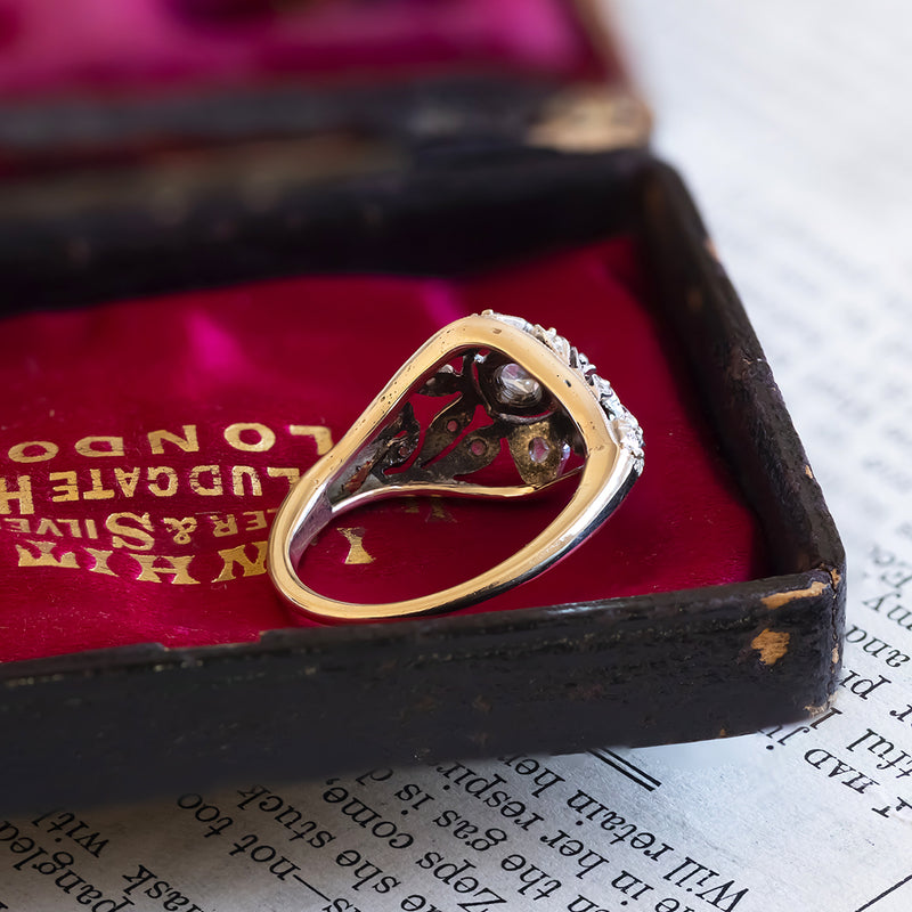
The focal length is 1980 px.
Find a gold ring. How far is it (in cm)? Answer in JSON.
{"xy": [463, 444], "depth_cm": 11.7}
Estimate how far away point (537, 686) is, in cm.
9.9
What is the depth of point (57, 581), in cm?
11.0
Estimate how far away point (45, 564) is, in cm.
11.2
